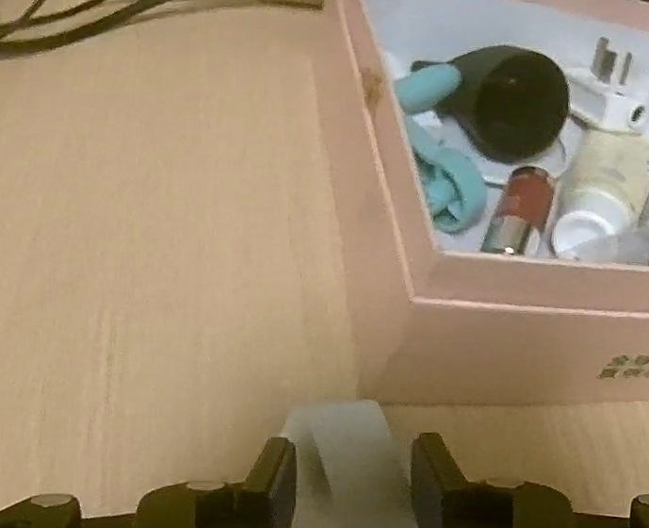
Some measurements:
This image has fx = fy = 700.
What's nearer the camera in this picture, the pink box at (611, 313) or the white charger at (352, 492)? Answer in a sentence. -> The white charger is closer to the camera.
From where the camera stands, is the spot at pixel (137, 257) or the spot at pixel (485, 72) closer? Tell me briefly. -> Closer: the spot at pixel (137, 257)
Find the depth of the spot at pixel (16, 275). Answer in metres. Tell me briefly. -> Depth: 0.220m.
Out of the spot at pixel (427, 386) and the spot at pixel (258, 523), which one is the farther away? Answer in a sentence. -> That would be the spot at pixel (427, 386).
